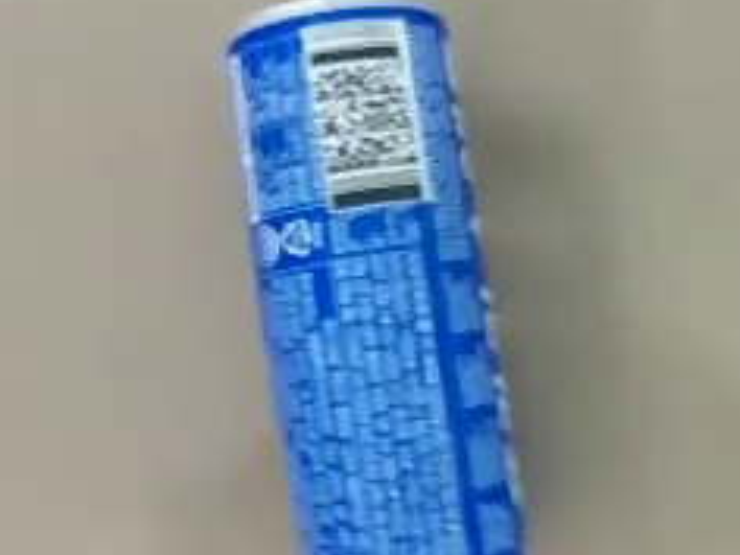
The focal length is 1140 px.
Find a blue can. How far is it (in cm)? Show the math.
Location: (365, 233)
Edges: (265, 321), (488, 285)
Size in pixels = √((488 − 265)² + (321 − 285)²) = 226 px
Real size ≈ 4.9 cm
Distance from the camera = focal length × real size / size in pixels = 1140 × 4.9 / 226 = 24.7 cm
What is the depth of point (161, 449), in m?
0.285
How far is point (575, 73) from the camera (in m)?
0.288
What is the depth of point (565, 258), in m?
0.288
